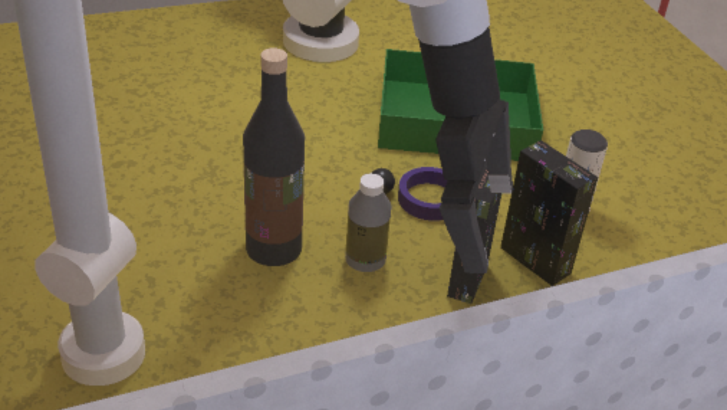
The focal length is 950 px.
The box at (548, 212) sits 1.22 m from the camera.
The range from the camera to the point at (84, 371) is 1.09 m.
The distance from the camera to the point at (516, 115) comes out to 1.59 m.
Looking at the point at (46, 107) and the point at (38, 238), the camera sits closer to the point at (46, 107).
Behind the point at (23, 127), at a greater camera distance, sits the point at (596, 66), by 0.26 m.
